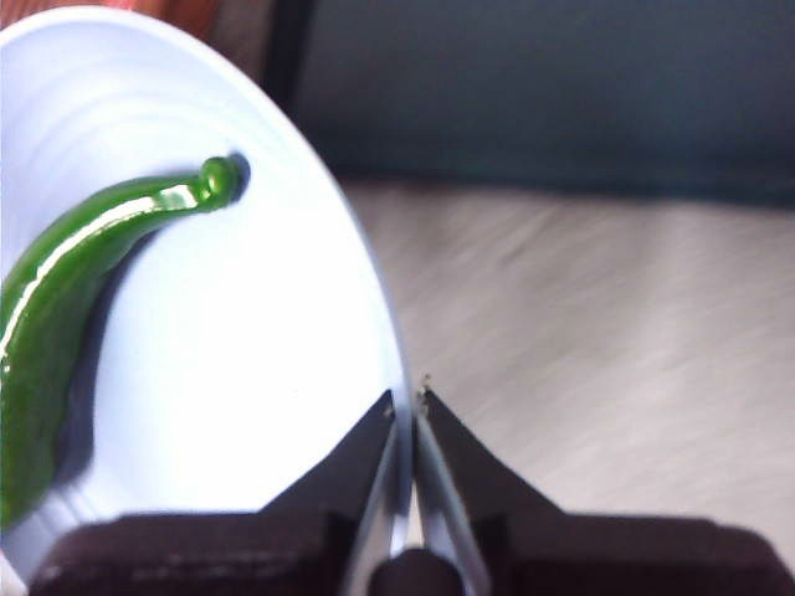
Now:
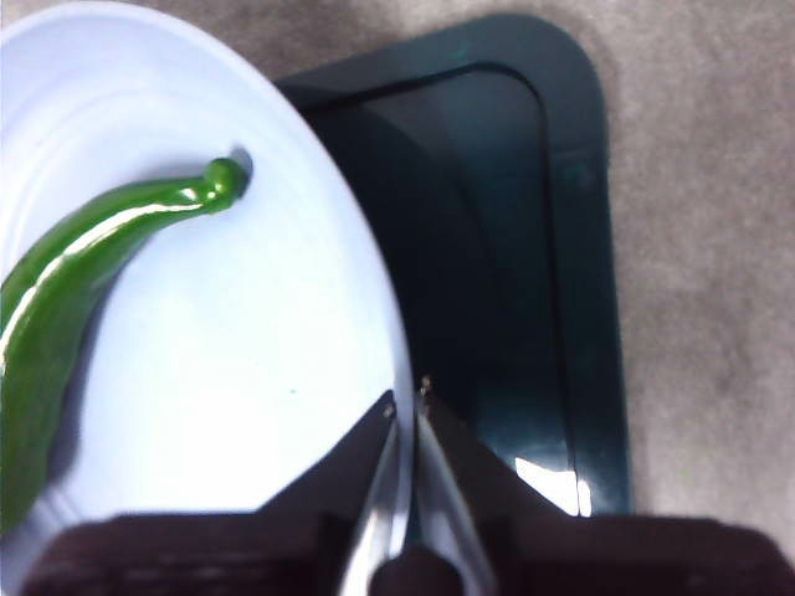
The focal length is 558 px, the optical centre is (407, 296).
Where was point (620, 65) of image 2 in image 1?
out of view
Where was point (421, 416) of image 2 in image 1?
on the gripper
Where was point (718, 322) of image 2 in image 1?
out of view
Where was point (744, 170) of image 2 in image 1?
out of view
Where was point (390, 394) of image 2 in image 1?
on the gripper
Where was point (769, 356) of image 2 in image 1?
out of view
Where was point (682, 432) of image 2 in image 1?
out of view
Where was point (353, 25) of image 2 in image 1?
out of view
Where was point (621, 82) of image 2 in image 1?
out of view
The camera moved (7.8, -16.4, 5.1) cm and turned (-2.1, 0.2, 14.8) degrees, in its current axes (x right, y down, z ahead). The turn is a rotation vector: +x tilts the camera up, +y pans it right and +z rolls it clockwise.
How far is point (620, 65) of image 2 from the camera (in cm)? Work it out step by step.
In image 1: out of view, so can't triangulate
Depth: about 12.6 cm
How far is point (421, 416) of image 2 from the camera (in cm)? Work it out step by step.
In image 1: it moves with the camera, so can't triangulate
Depth: about 11.5 cm
